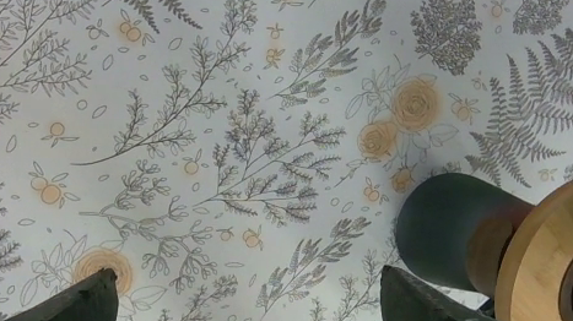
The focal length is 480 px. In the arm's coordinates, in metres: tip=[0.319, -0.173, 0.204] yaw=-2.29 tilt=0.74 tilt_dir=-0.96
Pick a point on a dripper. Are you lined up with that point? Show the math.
Dripper: at (572, 271)
Going straight down, the gripper lands at: (191, 205)
Gap right in the picture ~ 0.181 m
Gap up in the picture ~ -0.022 m
Picture right, in the arm's axes = (cos(yaw), sin(yaw)) = (cos(-2.29), sin(-2.29)) = (-0.659, -0.752)
Picture up, in the arm's axes = (-sin(yaw), cos(yaw)) = (0.752, -0.659)
Move = gap right * picture right + gap up * picture up = 0.181 * (-0.659, -0.752) + (-0.022) * (0.752, -0.659) = (-0.136, -0.122) m
Target = tip + move = (0.319, -0.173) + (-0.136, -0.122) = (0.183, -0.295) m
Length of the move = sqrt((-0.136)**2 + (-0.122)**2) = 0.183 m
Lined up (within 0.02 m)? 0.183 >= 0.02, so no
